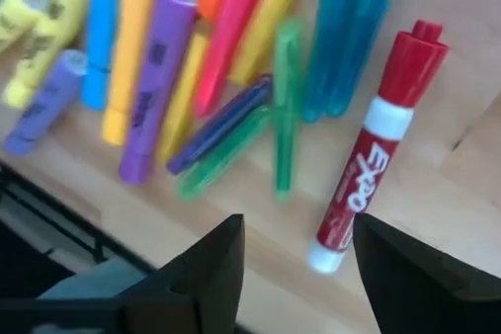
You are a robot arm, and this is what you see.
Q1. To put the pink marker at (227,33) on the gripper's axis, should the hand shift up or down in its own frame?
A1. Up.

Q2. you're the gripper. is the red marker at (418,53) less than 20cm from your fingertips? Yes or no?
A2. Yes.

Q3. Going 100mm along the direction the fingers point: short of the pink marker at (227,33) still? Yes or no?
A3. No.

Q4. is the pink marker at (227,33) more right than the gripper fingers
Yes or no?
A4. No.

